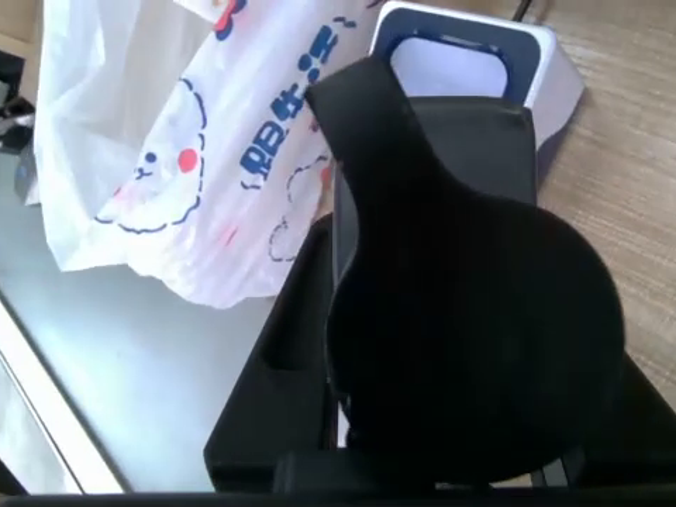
The scanner near 468,57 sits 20.9 centimetres from the camera.
From the lens, point 585,173 is about 21.7 centimetres away.
Judging by eye, point 206,217 is 28.0 centimetres from the camera.
